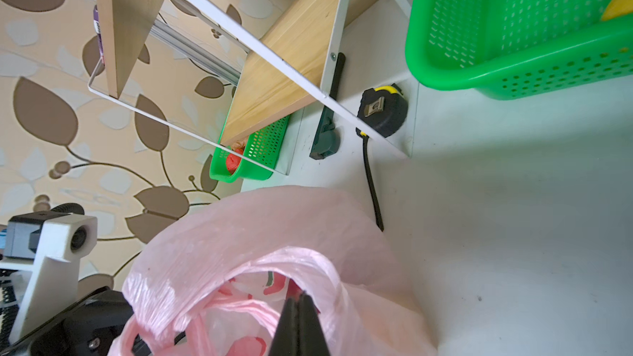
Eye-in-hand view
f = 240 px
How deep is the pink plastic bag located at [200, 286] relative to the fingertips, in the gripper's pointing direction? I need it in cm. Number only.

2.0

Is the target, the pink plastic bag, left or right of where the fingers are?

left

